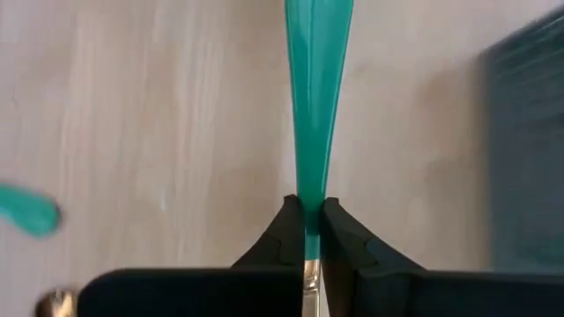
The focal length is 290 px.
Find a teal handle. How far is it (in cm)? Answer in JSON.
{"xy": [28, 210], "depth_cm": 17.2}
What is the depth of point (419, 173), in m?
0.210
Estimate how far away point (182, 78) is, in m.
0.193
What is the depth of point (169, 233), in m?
0.184
